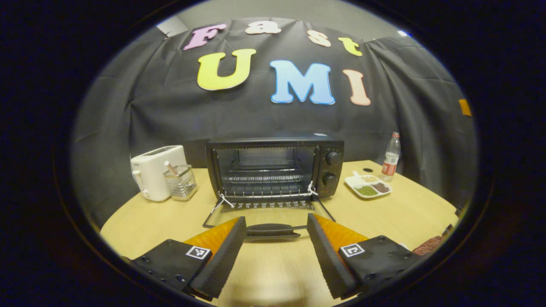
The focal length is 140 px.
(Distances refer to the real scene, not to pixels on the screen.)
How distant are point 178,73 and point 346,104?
3.440ft

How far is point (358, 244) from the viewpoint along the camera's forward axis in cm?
6.1

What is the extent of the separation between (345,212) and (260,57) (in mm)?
901

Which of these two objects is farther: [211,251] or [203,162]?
[203,162]

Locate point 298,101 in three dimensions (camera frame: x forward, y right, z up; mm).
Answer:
(659, 135, 332)

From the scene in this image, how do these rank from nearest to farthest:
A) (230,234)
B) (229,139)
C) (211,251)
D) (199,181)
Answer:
(211,251) → (230,234) → (229,139) → (199,181)

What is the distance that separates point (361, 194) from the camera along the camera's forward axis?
367 mm

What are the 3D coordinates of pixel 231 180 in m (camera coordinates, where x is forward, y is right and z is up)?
(0.455, -0.145, -0.096)

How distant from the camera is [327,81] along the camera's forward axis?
650 millimetres

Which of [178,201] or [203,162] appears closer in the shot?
[178,201]

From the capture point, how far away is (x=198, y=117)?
606 millimetres

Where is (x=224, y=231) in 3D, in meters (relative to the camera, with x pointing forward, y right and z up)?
(0.104, -0.046, -0.080)

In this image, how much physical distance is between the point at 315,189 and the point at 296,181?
99 millimetres

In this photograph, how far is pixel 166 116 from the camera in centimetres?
55.7

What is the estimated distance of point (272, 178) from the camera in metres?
0.480

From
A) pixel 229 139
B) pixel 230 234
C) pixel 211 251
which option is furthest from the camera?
pixel 229 139

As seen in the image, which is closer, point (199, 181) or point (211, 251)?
point (211, 251)

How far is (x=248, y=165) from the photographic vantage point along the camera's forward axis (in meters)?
0.576

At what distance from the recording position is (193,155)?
65.8 centimetres

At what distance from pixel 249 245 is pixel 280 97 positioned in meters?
0.702

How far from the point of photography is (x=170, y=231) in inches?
8.67

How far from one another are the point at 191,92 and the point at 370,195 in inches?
37.50

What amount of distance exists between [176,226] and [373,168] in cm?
89.0
